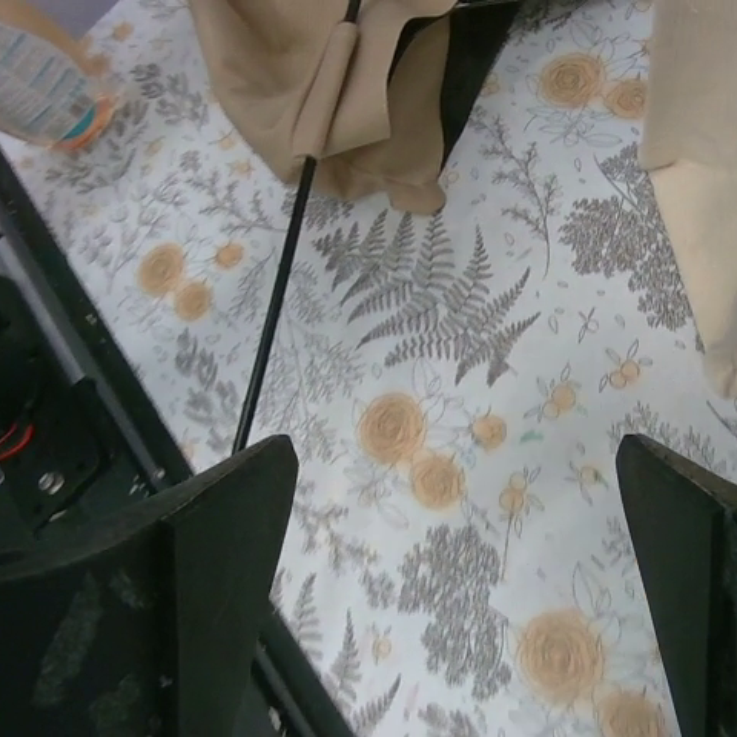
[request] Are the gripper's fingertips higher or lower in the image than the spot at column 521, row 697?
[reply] Higher
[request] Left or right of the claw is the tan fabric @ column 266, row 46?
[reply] Left
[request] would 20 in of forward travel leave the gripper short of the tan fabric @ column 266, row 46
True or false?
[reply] False
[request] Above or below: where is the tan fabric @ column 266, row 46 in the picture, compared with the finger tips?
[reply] Above
